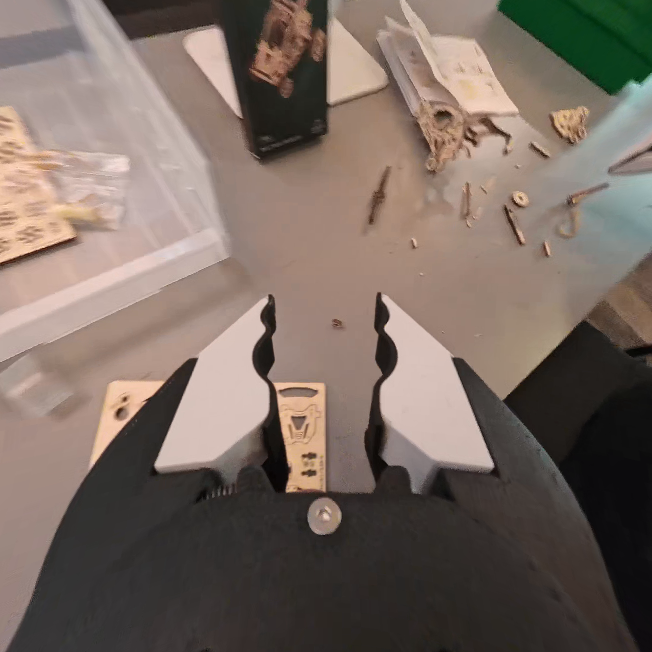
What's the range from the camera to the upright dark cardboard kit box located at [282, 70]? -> Estimated at 249 millimeters.
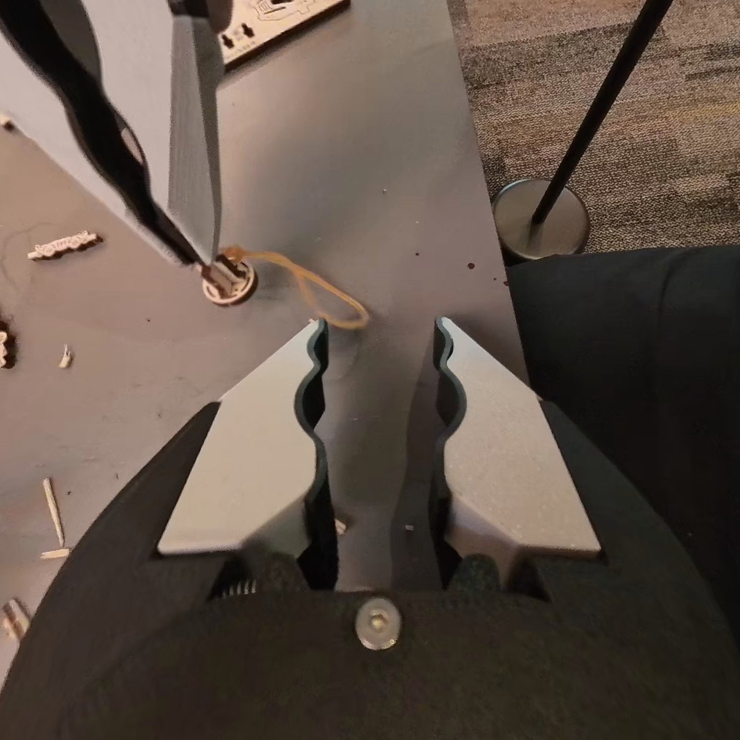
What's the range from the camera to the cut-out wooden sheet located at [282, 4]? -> Estimated at 197 millimeters.
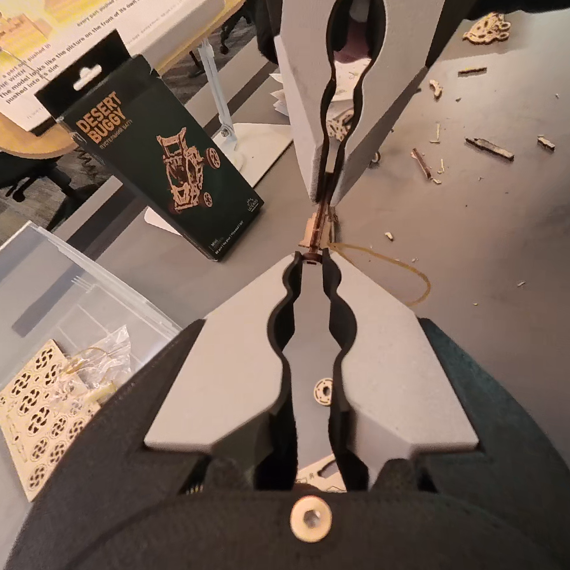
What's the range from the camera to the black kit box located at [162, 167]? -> Estimated at 339 millimeters.
